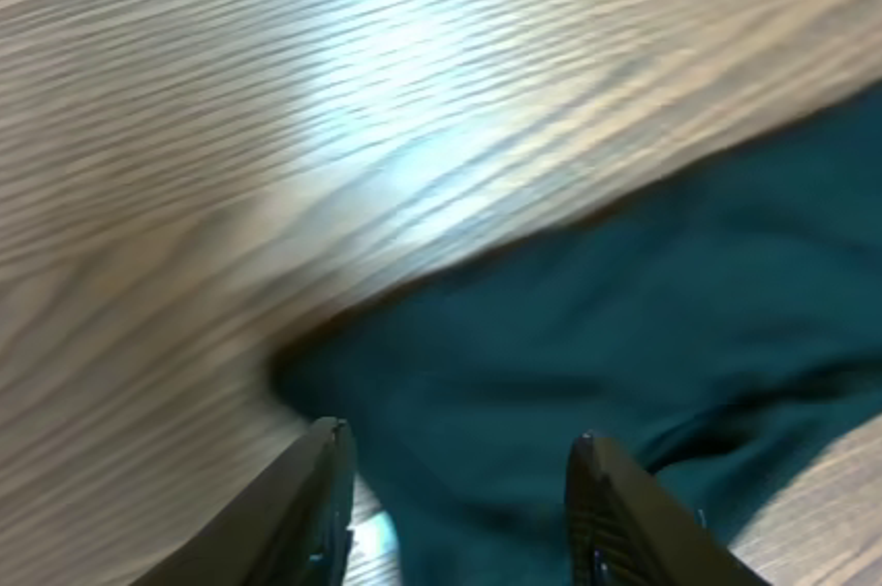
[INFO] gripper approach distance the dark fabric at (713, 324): 19 cm
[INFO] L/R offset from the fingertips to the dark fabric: 12 cm right
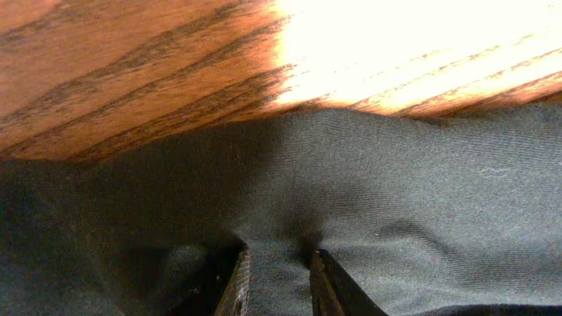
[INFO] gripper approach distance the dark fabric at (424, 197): 1 cm
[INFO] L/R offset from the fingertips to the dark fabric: 5 cm right
